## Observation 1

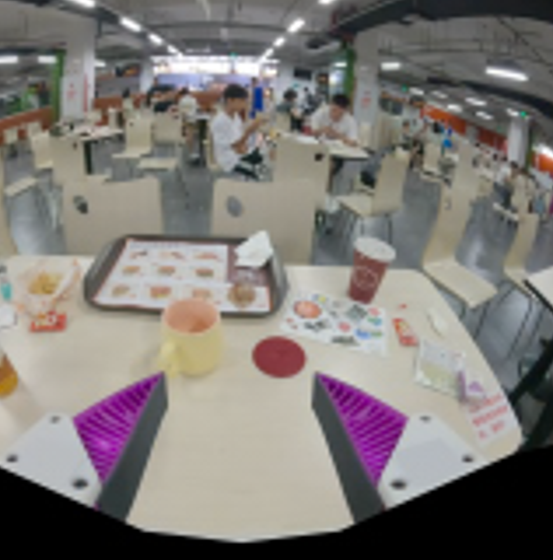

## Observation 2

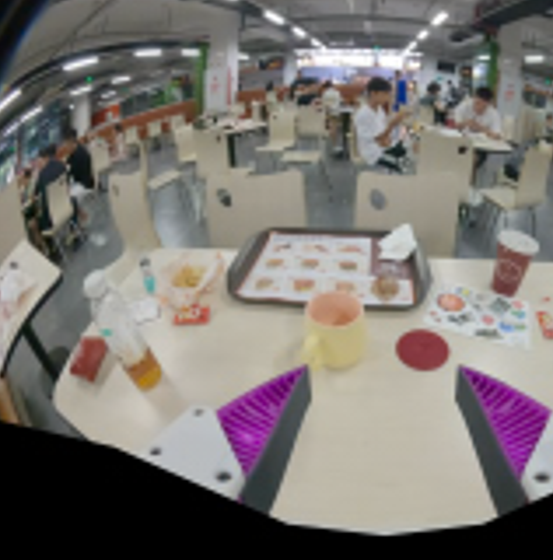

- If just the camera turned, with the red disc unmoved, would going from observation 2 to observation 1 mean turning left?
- no
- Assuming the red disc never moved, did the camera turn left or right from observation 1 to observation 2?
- left
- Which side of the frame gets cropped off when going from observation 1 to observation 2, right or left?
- right
